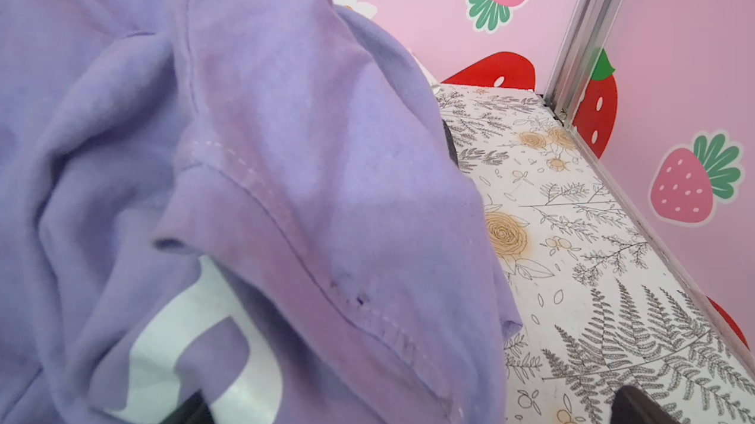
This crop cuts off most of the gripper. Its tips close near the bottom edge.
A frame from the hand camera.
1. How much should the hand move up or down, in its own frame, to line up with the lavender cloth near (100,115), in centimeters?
5cm up.
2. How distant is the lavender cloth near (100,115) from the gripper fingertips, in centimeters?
12cm.
